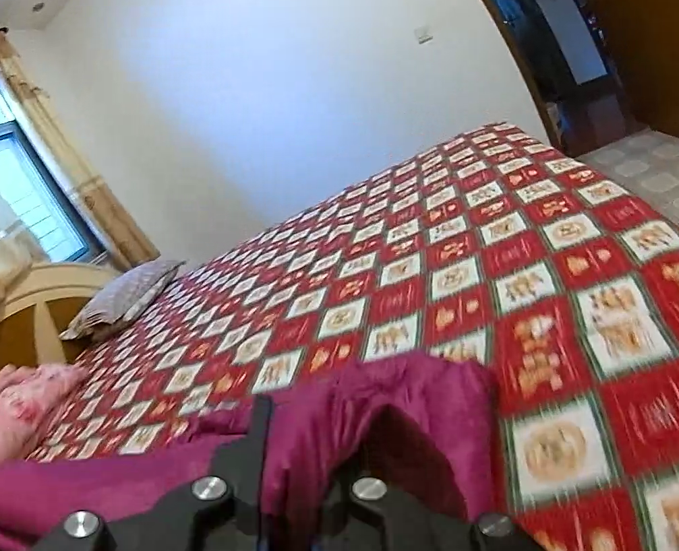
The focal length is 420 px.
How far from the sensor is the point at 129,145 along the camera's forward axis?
2.310 meters

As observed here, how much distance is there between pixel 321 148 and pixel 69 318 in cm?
160.7

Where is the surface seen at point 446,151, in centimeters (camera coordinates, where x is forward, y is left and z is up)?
(129.0, -35.5, 40.7)

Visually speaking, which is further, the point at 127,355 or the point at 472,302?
the point at 127,355

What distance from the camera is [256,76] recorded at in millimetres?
2129

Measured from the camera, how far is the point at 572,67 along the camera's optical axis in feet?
10.433

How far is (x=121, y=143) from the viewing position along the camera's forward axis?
2301 mm

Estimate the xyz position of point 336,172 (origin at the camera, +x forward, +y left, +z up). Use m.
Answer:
(2.338, 0.007, 0.590)

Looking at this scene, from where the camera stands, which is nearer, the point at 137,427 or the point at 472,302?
the point at 472,302

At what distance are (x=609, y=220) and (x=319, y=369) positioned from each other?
0.474m

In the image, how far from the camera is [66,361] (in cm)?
147.7

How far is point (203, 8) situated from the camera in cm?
194.8

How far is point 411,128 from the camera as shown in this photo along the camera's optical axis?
2.207 m

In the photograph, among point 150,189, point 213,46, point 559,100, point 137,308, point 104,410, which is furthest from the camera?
point 559,100

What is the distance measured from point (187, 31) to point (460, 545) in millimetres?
2604

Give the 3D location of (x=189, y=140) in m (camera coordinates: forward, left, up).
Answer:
(2.296, 0.878, 0.831)

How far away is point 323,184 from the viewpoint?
2.372 metres

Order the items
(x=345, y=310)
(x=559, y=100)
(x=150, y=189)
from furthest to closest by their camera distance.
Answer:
(x=559, y=100) → (x=150, y=189) → (x=345, y=310)

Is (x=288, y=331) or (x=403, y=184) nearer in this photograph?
(x=288, y=331)

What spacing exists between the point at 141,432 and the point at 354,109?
200.8 cm

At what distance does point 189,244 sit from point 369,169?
1.251 meters

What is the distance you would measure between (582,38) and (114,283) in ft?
14.350

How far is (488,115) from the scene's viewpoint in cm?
212.8
